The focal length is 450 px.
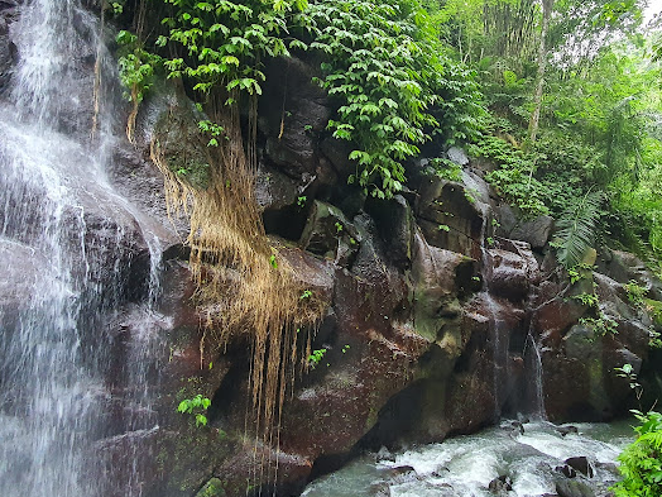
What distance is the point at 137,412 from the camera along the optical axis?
5183 millimetres

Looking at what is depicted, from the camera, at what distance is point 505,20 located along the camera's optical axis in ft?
47.2

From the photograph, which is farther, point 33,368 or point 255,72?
point 255,72

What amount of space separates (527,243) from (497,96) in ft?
18.8

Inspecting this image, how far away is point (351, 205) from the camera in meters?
7.94

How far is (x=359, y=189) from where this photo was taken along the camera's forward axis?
7.93 meters

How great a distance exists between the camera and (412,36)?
28.9 feet

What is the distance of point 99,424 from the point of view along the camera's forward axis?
503 centimetres

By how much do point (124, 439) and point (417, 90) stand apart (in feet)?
19.5

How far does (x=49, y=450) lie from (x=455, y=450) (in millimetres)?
5611

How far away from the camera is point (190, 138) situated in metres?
6.48

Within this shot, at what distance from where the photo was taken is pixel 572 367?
8.90m

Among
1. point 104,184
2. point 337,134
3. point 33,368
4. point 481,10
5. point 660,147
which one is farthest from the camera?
point 481,10

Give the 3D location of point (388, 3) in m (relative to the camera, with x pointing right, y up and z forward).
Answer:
(1.19, 5.01, 8.69)

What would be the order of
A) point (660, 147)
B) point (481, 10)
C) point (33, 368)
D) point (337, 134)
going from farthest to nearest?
point (481, 10) → point (660, 147) → point (337, 134) → point (33, 368)

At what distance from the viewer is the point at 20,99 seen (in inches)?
222

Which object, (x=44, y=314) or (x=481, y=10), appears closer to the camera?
(x=44, y=314)

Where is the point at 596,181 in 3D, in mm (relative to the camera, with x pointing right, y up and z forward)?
(7039, 1774, 11135)

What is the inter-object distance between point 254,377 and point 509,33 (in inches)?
556

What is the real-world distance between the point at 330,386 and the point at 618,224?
8.79m

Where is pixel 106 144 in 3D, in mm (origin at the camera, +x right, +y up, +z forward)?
(-2795, 1348, 5988)

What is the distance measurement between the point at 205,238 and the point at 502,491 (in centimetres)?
524

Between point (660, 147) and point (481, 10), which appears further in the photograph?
point (481, 10)
